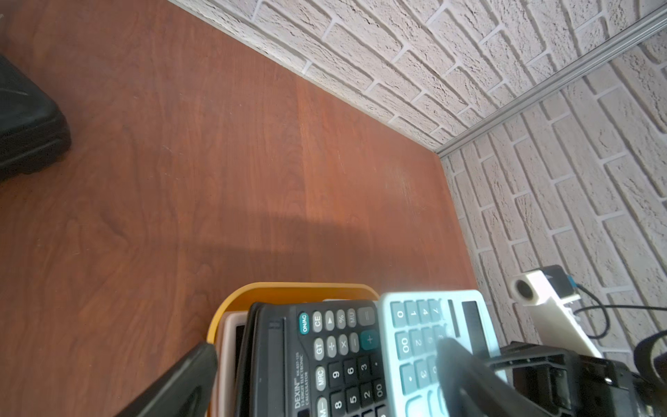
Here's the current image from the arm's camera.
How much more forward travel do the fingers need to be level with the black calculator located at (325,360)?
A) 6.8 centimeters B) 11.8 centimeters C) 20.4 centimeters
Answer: A
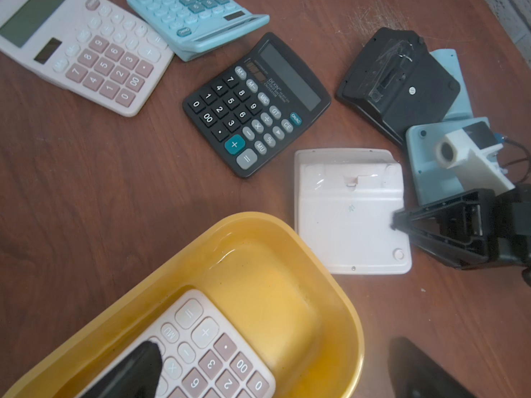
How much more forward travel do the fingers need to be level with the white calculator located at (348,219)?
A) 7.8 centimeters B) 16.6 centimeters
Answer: B
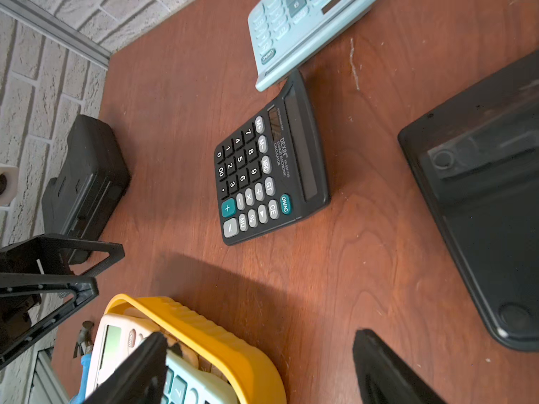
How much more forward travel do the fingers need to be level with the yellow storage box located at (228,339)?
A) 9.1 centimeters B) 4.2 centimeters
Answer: A
